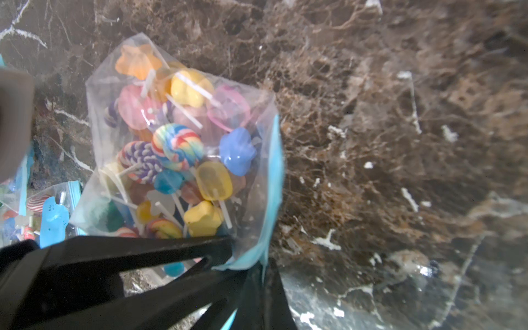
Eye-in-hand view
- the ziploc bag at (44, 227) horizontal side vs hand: left
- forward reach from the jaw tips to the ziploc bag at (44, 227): 9.2 cm
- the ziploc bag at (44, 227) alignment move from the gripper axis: left 24.8 cm, down 6.5 cm
